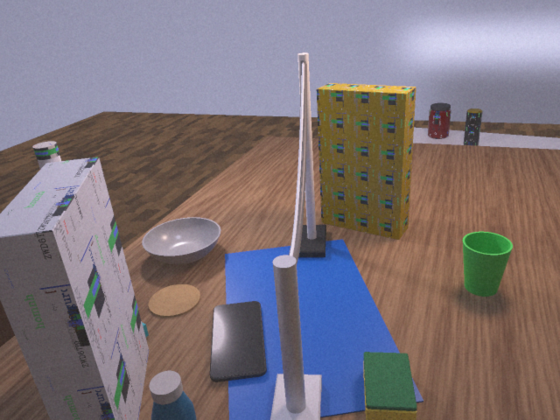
The box @ x=366, y=157 vs the sponge @ x=388, y=387: is the first one nearer the camera? (yes/no) No
Compute the norm of the vector from the phone @ x=237, y=342 to the box @ x=366, y=157. [millimetres] Around 427 millimetres
The phone @ x=237, y=342 or the coaster @ x=174, y=300, farther from camera? The coaster
Estimate the depth separation of point x=111, y=237 relative to point x=102, y=398. [millimetres] Around 94 millimetres
From the camera, how far is point x=279, y=202, in millimetres? Around 1119 millimetres
Depth-wise, point x=223, y=354 or point x=409, y=193: which comes first? Point x=223, y=354
Is point x=217, y=345 further back in the scene than point x=378, y=146? (yes/no) No
